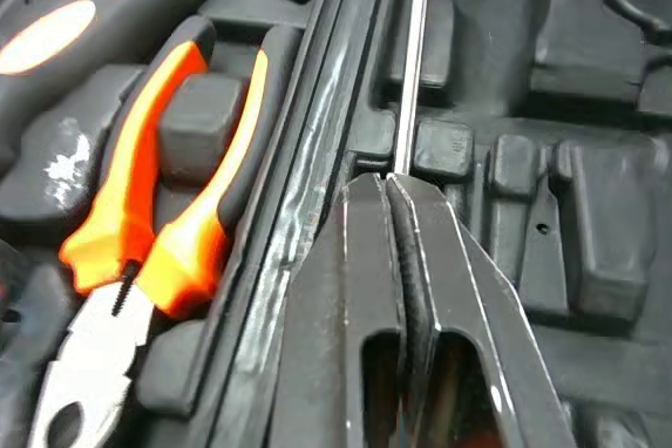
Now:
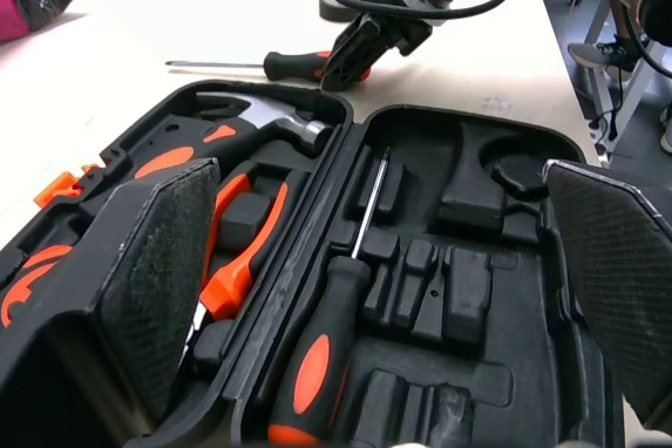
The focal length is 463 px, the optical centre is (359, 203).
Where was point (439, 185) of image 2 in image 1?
[516, 33]
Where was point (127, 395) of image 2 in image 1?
on the gripper
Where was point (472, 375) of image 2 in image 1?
[619, 365]
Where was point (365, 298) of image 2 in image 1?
hidden
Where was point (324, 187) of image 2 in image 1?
[331, 52]
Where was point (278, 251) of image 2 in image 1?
[266, 183]
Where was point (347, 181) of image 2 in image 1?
[370, 37]
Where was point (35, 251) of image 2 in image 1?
out of view
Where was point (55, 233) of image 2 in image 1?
out of view
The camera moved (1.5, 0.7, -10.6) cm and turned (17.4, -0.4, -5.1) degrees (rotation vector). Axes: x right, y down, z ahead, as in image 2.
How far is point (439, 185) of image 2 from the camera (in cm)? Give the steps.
Same point in image 1: (516, 33)
Lens distortion: small
Without the rotation = (516, 33) rotated by (-17.4, 0.4, 5.1) degrees = (518, 194)
Disparity in x = 518 − 439 = 79 px
Pixels from centre = 518 − 359 = 159 px
Depth = (focal length × move right − pixels from centre × move ahead) / disparity = (463 × 1.5 − 159 × (-10.6)) / 79 = (694.5 − (-1685.4)) / 79 = 2379.9 / 79 = 30.1 cm
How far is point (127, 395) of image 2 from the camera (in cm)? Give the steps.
Same point in image 1: it moves with the camera, so can't triangulate
Depth ≈ 6.2 cm
